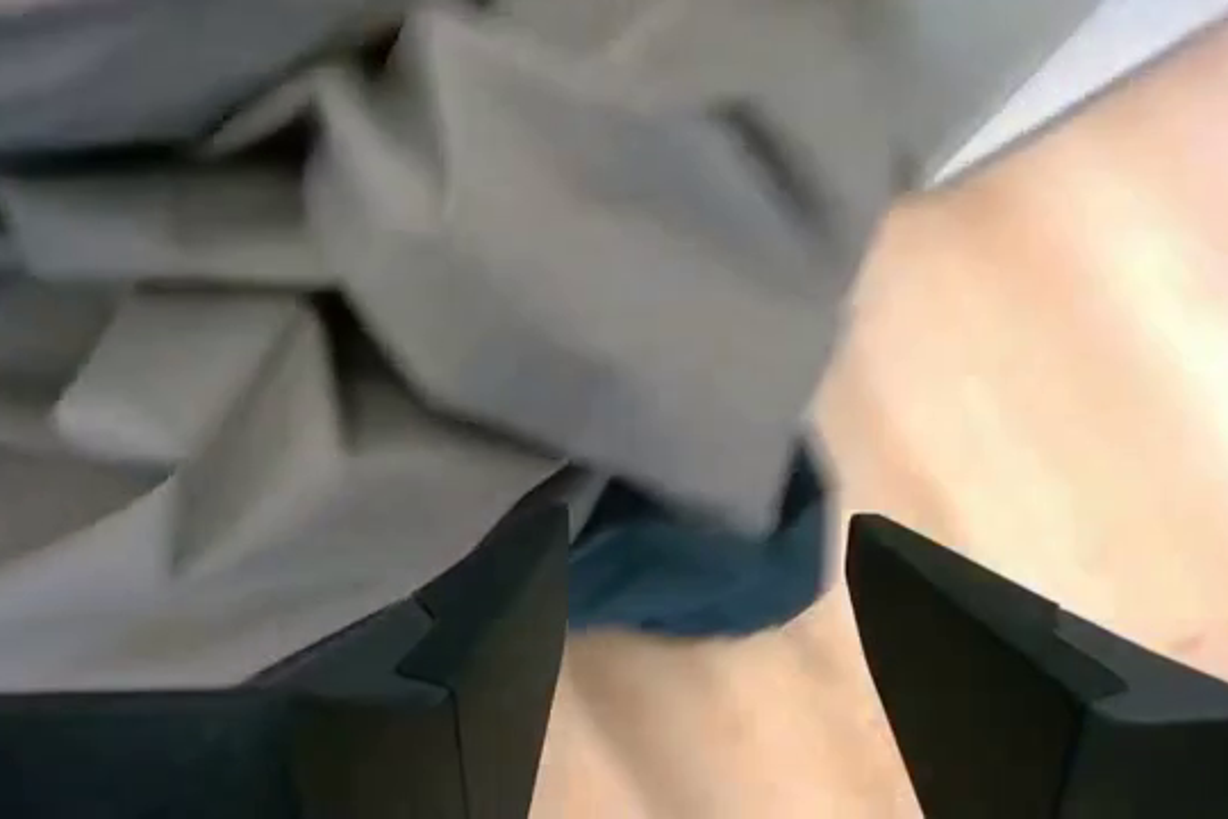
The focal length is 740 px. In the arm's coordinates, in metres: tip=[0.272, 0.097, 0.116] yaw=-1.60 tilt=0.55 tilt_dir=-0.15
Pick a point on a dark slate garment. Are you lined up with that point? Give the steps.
Dark slate garment: pixel (697, 567)
Going straight down, the gripper lands at: (656, 544)
Error right in the image ≈ 0.011 m
Error up in the image ≈ -0.007 m
Image right, in the arm's axes = (cos(yaw), sin(yaw)) = (cos(-1.60), sin(-1.60)) = (-0.029, -1.000)
Image up, in the arm's axes = (-sin(yaw), cos(yaw)) = (1.000, -0.029)
Move = error right × image right + error up × image up = 0.011 × (-0.029, -1.000) + (-0.007) × (1.000, -0.029) = (-0.007, -0.011) m
New position = tip + move = (0.272, 0.097) + (-0.007, -0.011) = (0.265, 0.086) m
Length of the move = √((-0.007)² + (-0.011)²) = 0.013 m
Lined up (within 0.02 m)? 0.013 < 0.02, so yes
